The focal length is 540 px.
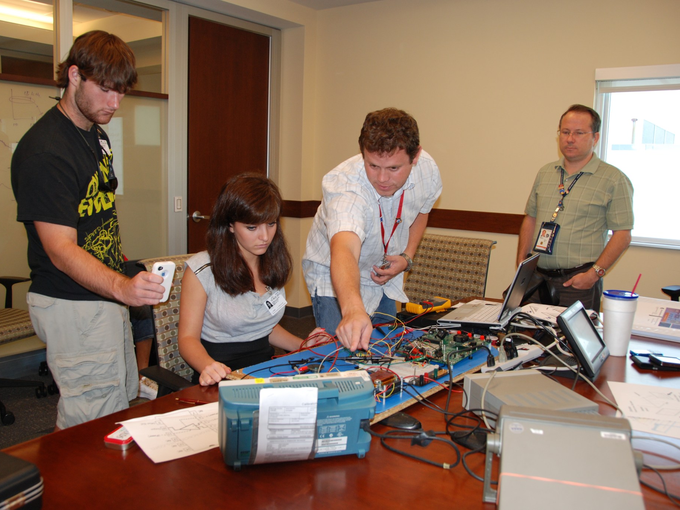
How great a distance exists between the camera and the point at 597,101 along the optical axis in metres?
3.80

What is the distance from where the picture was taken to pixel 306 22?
15.9 feet

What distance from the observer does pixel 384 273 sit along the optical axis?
6.91 ft

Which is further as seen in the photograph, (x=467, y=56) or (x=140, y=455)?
(x=467, y=56)

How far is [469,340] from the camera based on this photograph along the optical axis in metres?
1.73

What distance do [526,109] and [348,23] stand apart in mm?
1837

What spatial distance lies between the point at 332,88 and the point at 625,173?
256 cm

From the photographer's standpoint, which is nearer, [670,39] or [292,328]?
[670,39]

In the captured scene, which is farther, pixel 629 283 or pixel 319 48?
pixel 319 48

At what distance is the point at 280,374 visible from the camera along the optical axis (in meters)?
1.49

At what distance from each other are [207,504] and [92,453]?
319 mm

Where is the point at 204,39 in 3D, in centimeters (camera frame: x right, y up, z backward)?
(-107, 171, -423)

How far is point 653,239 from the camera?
3703mm

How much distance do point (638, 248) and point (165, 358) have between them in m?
3.27

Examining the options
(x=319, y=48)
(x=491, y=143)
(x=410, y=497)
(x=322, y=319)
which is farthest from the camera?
(x=319, y=48)

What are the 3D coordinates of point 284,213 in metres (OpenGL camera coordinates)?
(-0.54, 0.41, -5.24)

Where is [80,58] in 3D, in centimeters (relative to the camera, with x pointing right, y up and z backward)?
(-79, 60, -161)

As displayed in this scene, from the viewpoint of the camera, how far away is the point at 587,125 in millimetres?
3022

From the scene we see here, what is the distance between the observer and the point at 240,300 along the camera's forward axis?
72.9 inches

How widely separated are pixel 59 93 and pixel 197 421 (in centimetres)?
294

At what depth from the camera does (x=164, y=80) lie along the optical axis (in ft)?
13.0

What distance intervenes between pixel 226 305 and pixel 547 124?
3.02 metres

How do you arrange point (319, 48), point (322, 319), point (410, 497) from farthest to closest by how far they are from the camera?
point (319, 48), point (322, 319), point (410, 497)
